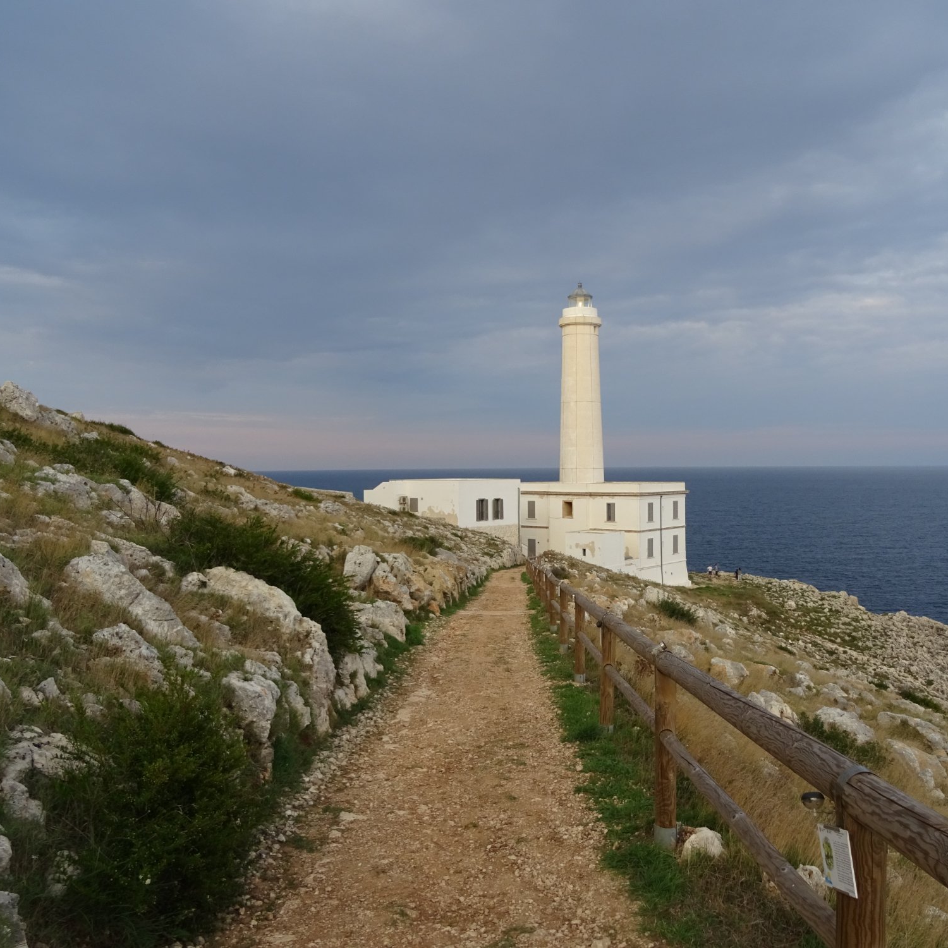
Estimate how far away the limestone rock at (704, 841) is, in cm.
456.2
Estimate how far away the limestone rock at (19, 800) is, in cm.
391.0
